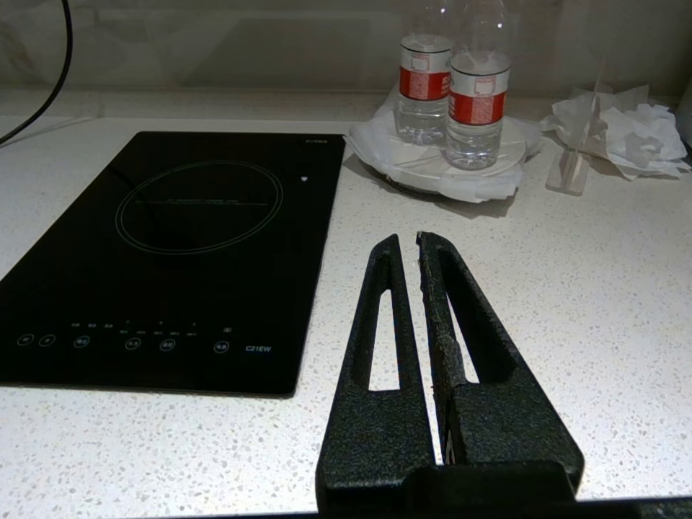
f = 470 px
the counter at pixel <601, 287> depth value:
44.7 cm
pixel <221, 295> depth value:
45.5 cm
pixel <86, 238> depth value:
53.1 cm
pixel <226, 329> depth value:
42.3 cm
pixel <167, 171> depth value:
62.7 cm
